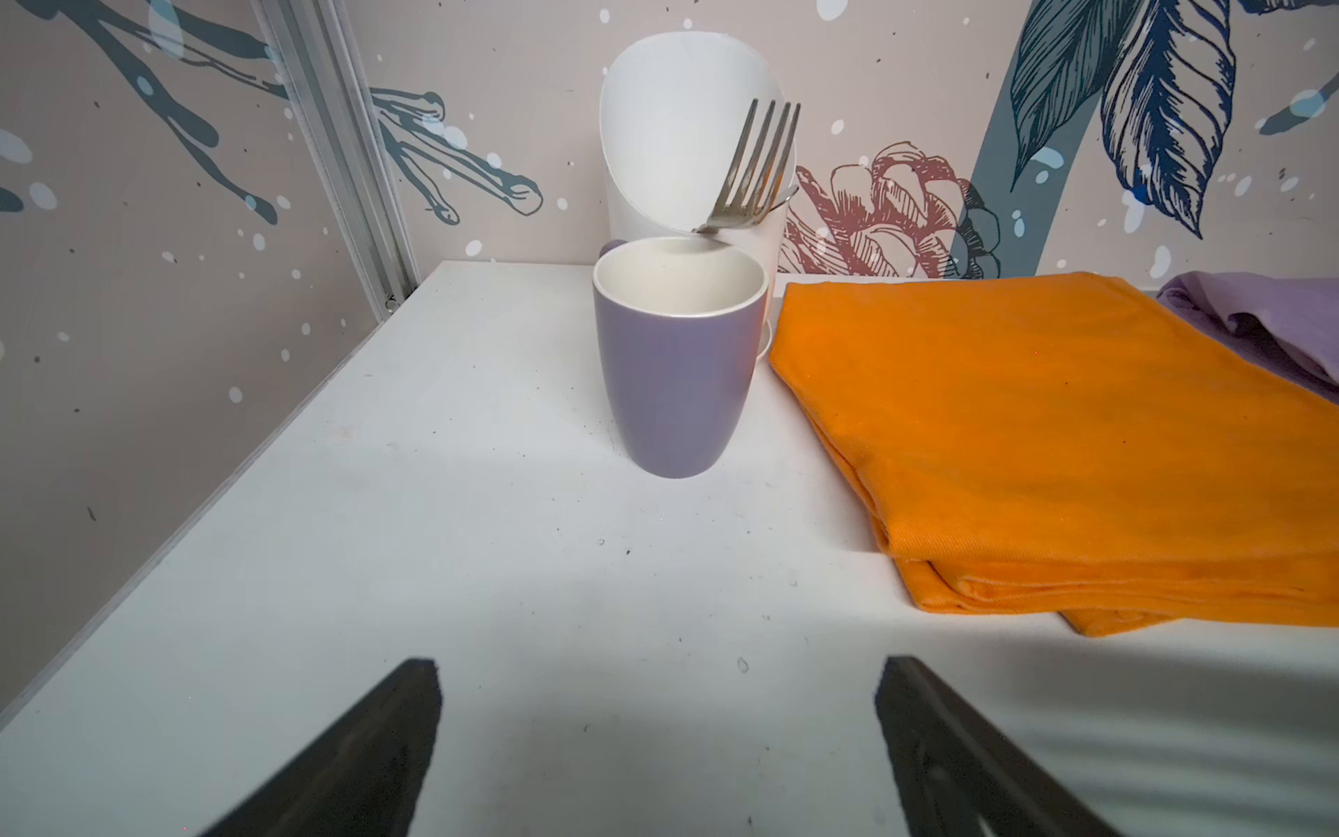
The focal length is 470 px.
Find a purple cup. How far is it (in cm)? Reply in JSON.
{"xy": [681, 291], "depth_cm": 25.9}
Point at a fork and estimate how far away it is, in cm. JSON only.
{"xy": [736, 213], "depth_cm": 20.9}
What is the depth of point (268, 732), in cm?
17.0
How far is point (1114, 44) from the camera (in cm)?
36.9
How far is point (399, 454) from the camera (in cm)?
27.6
